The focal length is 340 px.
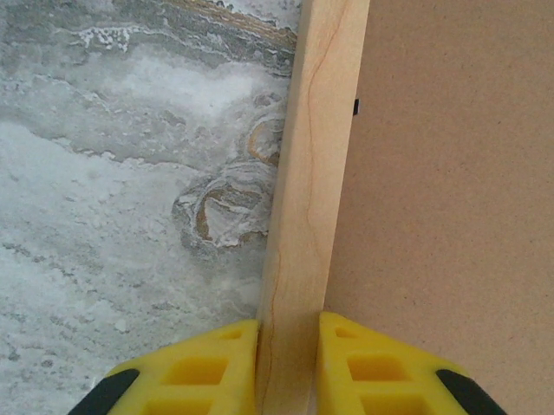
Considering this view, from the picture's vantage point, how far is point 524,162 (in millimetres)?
113

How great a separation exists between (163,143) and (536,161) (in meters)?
0.121

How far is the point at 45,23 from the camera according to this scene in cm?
8.7

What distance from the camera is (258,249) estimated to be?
0.100 m

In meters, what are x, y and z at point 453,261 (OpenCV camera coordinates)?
(0.058, 0.018, 0.110)

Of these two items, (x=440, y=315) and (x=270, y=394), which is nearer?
(x=270, y=394)

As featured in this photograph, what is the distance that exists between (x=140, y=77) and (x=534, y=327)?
15.1 cm

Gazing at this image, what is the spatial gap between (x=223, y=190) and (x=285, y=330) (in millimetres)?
42

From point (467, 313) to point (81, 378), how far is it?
0.394ft

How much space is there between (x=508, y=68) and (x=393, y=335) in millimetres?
96

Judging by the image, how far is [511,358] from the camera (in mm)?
116

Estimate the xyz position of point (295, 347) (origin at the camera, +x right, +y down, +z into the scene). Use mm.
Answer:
(5, 38, 91)

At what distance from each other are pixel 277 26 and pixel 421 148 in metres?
0.058

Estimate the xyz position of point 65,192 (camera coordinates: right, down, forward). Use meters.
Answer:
(-0.056, -0.004, 0.090)

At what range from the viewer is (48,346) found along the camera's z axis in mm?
91

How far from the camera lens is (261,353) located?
0.089 m

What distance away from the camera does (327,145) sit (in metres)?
0.089

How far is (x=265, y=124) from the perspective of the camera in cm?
9.9

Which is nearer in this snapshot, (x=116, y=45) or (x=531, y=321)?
(x=116, y=45)

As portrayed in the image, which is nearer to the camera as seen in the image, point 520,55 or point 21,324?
point 21,324

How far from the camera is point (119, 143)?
3.61 inches
